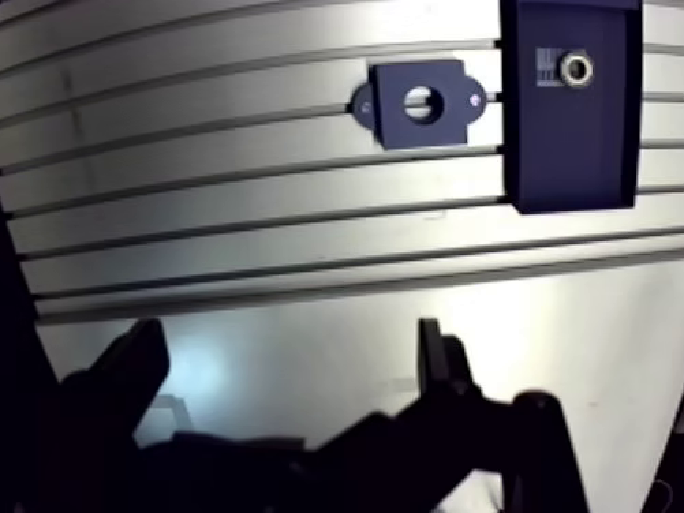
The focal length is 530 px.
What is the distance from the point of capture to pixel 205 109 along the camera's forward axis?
0.45 metres

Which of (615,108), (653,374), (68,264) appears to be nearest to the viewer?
(615,108)

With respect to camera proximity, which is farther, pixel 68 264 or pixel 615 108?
pixel 68 264

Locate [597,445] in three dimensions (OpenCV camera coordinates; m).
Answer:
(0.339, 0.254, 0.608)

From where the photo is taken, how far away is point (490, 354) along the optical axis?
543 mm

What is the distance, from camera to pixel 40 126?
1.489 ft

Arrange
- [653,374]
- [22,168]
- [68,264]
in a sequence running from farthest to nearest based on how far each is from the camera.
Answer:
[653,374], [68,264], [22,168]

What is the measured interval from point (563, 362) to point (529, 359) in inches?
1.75

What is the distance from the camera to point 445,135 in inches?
17.20

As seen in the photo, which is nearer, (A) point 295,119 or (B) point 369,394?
(A) point 295,119

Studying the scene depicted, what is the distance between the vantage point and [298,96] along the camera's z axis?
0.45 metres

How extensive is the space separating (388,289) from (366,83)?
0.20 meters

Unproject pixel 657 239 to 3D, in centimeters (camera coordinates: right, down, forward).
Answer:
(34.6, -2.1, 50.2)

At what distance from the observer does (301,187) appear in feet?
1.58

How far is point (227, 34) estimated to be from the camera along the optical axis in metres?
0.42

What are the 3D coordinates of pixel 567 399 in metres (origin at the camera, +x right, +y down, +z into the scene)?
(0.270, 0.172, 0.573)

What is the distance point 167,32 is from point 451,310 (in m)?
0.38

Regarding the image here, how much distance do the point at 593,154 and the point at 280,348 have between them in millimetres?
372

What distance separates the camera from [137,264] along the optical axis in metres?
0.51

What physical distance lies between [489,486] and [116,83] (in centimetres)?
64.7

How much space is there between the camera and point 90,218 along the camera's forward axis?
493 millimetres

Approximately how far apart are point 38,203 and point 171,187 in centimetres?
15.7
